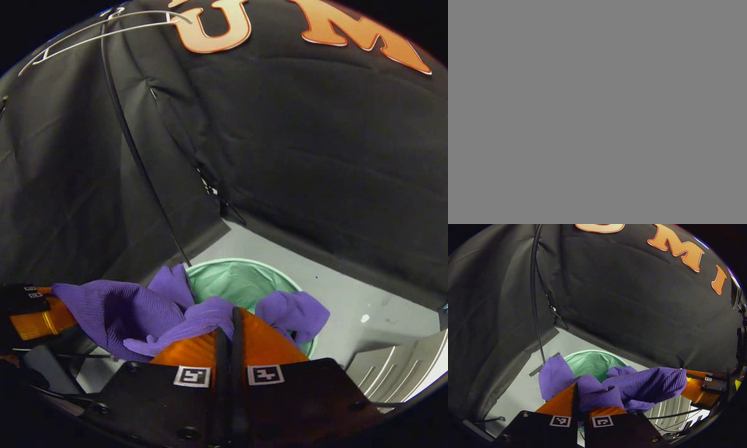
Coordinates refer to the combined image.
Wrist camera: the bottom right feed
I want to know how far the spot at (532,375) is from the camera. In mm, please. around 719 millimetres
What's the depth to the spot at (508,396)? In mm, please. around 549 millimetres
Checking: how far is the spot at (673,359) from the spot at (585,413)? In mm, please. around 1038 millimetres
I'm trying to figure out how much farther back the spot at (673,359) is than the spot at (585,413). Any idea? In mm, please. around 750 millimetres
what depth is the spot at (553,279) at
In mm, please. around 713 millimetres
